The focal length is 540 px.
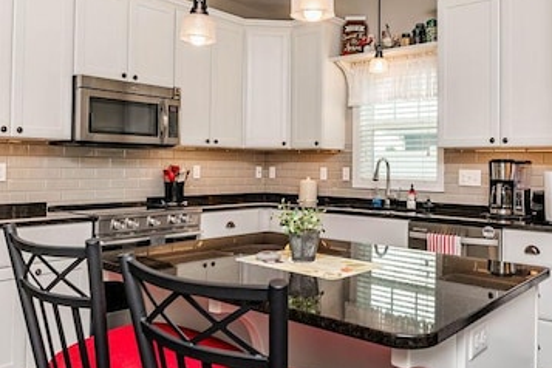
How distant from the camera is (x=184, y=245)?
2.22 m

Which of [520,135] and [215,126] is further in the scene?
[215,126]

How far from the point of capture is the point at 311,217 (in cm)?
192

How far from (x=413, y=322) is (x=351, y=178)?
3625 mm

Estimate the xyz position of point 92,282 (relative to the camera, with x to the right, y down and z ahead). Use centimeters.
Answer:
(-47, 25, 137)

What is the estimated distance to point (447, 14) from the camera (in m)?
3.83

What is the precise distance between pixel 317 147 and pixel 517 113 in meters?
1.62

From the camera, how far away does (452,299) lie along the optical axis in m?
1.45

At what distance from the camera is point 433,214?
3.86 meters

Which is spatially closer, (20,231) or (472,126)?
(20,231)

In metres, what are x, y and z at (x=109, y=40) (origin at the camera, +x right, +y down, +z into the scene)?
(-1.13, -0.97, 3.62)

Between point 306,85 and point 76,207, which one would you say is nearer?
point 76,207

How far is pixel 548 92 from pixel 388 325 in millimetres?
2775

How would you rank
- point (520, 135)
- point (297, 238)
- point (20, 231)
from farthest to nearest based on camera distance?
1. point (520, 135)
2. point (20, 231)
3. point (297, 238)

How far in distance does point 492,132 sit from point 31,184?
3.09m

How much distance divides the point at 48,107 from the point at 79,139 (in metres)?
0.27

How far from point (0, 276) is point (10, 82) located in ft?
3.68

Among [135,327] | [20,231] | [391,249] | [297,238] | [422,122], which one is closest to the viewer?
[135,327]

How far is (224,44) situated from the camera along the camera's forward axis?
4.51 metres

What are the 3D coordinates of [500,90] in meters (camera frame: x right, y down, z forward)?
(1.47, -0.62, 3.62)

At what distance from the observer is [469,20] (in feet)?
12.2

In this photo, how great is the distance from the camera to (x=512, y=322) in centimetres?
171

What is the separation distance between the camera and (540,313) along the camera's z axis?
3.20 metres
